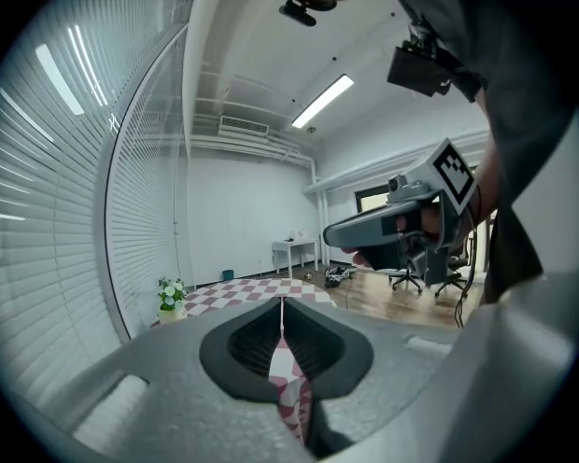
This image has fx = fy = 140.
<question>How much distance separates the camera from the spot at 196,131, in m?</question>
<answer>1.996 m.</answer>
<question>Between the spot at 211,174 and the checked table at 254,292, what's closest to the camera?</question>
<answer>The checked table at 254,292.</answer>
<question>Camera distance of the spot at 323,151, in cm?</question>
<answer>341.9 cm.</answer>
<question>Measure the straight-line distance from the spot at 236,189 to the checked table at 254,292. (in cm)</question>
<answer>250.6 cm.</answer>
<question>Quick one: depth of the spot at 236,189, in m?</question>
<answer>2.721 m.</answer>
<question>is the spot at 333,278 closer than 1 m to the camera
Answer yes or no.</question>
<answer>No.</answer>
